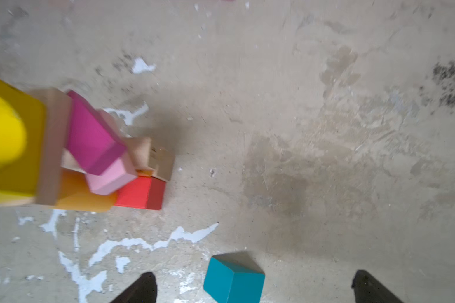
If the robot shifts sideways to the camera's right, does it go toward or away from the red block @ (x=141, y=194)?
away from

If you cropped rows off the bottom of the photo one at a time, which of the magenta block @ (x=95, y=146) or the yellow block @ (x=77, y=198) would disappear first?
the yellow block

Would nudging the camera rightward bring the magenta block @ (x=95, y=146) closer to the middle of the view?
no

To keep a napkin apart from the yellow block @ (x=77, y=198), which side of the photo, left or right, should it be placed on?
right

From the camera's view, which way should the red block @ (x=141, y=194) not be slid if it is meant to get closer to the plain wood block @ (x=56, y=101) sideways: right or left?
right

